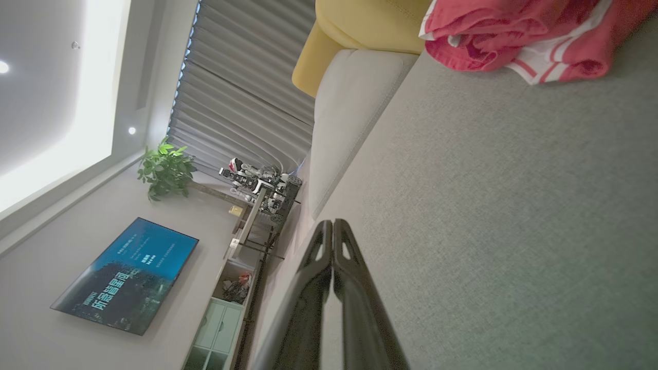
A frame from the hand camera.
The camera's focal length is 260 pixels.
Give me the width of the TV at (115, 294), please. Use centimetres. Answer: 72.2 centimetres.
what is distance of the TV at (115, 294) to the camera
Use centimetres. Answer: 213.5 centimetres.
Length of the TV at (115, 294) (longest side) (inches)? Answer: 43.3 inches.
